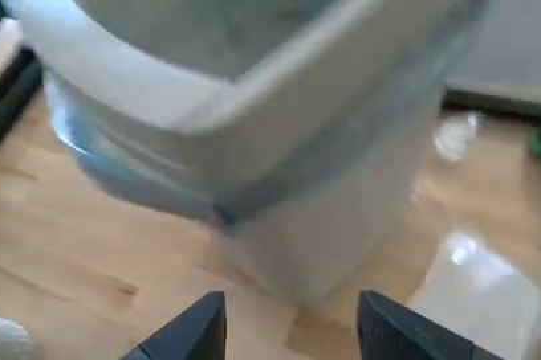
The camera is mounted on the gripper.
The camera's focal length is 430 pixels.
Is the gripper to the left of the white paper scrap at 481,298 in the image? (Y/N)
Answer: Y
how far do I still have to push forward to be even with the white paper scrap at 481,298
I need it in inches.
Answer: 10.2
Looking through the wrist camera, do I go up or down to face the bin at 269,121 head-on?
Answer: up
Distance the end effector must still advance to come level with the bin at 269,121? I need it in inches.
Answer: 2.8
